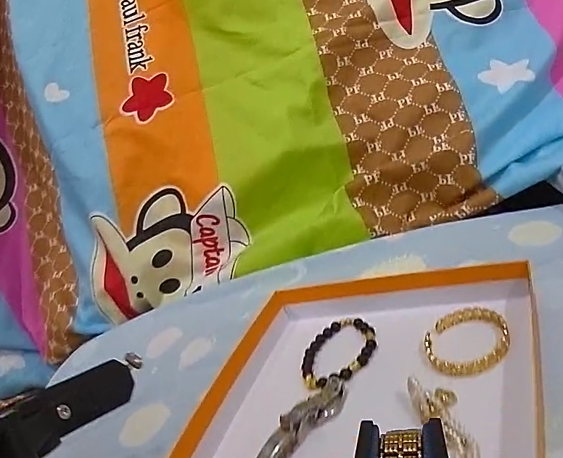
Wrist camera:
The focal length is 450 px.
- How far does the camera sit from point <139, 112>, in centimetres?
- Depth: 53.3 cm.
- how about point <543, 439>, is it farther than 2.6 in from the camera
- yes
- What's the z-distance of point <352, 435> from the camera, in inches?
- 9.3 in or so.
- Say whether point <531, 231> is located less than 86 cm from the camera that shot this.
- yes
